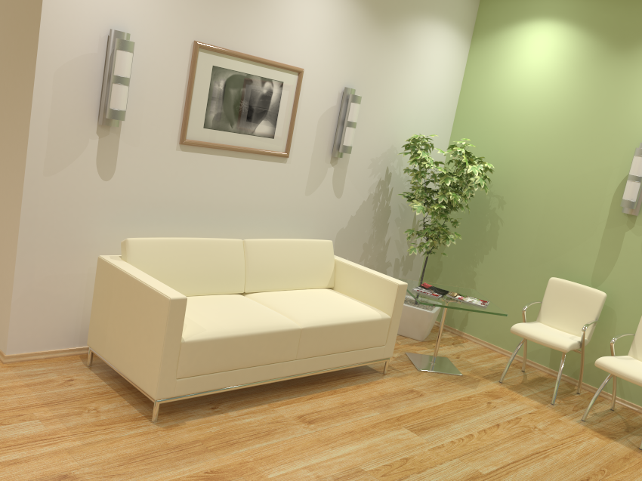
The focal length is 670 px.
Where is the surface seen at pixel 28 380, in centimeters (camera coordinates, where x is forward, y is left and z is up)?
(400, 174, -84)

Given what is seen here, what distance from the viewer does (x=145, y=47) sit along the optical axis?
429 cm

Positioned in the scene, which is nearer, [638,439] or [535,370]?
[638,439]

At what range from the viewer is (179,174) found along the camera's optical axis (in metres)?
4.70

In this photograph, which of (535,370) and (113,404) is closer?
(113,404)

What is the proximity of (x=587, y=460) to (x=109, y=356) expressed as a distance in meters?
3.12

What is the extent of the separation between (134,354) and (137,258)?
2.11 feet

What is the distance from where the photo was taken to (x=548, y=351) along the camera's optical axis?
235 inches

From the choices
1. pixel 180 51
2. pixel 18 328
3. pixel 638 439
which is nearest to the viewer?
pixel 18 328

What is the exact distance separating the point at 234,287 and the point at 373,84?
7.35ft

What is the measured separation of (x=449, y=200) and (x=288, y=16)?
215 cm

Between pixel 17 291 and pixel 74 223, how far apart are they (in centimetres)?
53

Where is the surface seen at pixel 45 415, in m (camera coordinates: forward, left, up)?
(3.64, 1.49, -0.95)

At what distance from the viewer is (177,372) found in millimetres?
3795

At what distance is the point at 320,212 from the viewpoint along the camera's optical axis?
575 centimetres

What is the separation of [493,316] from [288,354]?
8.93 ft

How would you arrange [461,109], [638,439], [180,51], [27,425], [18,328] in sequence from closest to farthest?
[27,425] < [18,328] < [180,51] < [638,439] < [461,109]

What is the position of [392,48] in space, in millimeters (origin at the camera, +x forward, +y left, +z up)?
(5836, -621, 1669)

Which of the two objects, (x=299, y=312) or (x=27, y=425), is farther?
(x=299, y=312)

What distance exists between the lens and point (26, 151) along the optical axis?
13.0 ft

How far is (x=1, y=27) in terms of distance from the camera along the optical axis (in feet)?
14.0

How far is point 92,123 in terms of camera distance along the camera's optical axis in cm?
418

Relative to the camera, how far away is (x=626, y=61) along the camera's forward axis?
550 cm
